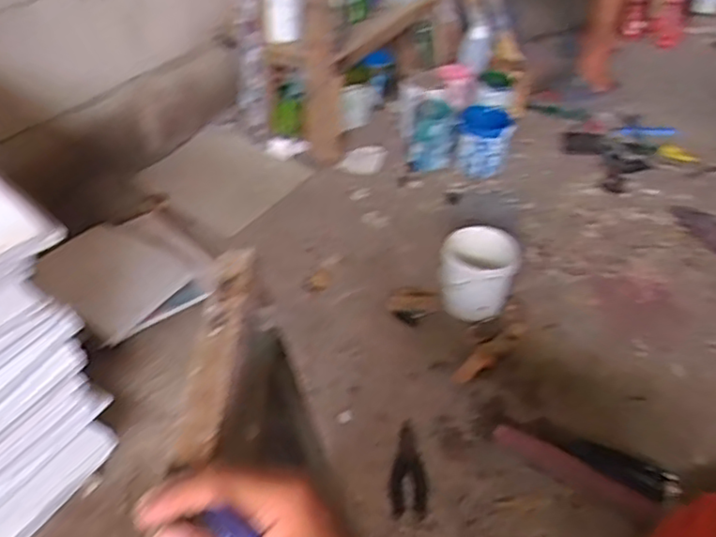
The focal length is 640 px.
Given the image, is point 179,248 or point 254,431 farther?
point 179,248

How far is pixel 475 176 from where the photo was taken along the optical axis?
1.37 meters

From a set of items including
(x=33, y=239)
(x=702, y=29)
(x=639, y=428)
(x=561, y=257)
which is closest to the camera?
(x=33, y=239)

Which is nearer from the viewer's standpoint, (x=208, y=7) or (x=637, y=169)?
(x=208, y=7)

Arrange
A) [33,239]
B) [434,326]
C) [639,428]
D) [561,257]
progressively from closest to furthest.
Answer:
[33,239], [639,428], [434,326], [561,257]

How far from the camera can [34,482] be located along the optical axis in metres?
0.75

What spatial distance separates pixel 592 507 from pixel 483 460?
0.15m

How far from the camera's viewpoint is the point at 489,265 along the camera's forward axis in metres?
1.09

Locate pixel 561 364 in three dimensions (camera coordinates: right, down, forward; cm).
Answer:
(32.5, 15.3, 101.4)

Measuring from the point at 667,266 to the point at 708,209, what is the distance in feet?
0.74

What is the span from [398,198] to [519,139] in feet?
1.11

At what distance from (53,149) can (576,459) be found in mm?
1043

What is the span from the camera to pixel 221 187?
129.4 cm

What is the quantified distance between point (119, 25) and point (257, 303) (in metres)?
0.90

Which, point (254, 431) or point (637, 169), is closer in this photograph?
point (254, 431)

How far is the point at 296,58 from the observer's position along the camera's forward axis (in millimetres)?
1297

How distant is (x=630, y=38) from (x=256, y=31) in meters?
1.13

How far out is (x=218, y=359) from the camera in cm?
46.4

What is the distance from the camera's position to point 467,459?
89.2 cm

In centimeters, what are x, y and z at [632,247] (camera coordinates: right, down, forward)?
(52.7, -4.0, 121.8)

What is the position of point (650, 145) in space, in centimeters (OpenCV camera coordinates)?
(68.4, -28.8, 148.5)

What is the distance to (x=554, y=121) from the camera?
1544mm

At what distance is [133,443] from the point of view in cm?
89.4
